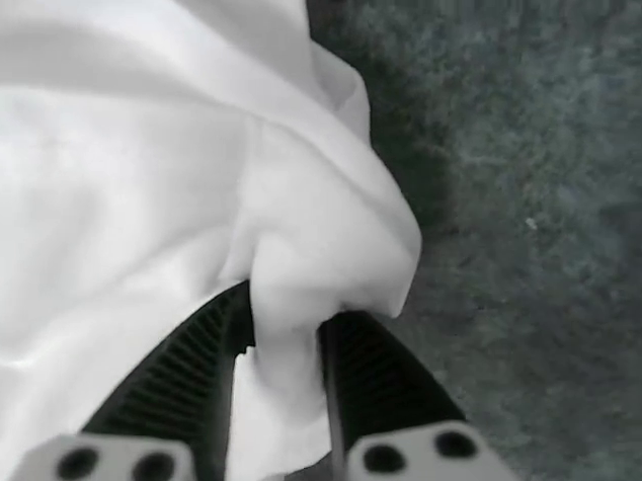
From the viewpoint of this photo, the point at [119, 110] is 11 cm away.
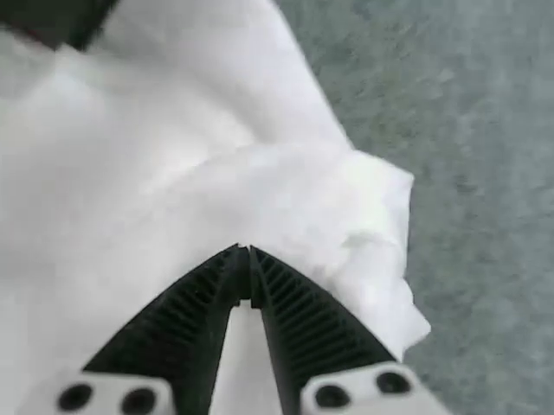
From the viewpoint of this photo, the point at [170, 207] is 14 cm away.
